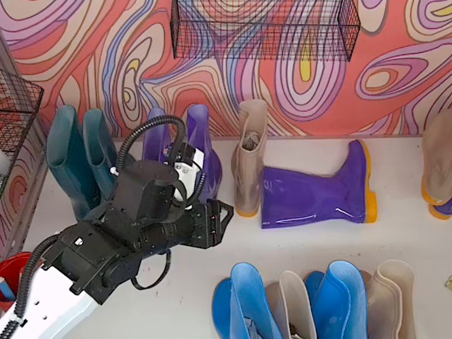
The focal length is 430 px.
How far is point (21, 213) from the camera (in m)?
1.11
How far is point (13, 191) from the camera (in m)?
1.10
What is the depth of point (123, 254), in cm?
46.7
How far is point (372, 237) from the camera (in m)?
1.01
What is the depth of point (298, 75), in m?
1.12
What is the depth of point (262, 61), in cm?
109.3
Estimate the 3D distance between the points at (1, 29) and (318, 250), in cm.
89.8
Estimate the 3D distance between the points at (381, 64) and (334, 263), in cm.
62.7
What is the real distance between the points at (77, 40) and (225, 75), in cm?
37.0
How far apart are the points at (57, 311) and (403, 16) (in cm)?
95.9
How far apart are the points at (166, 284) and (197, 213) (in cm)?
10.3
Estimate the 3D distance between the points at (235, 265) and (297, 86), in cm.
62.4
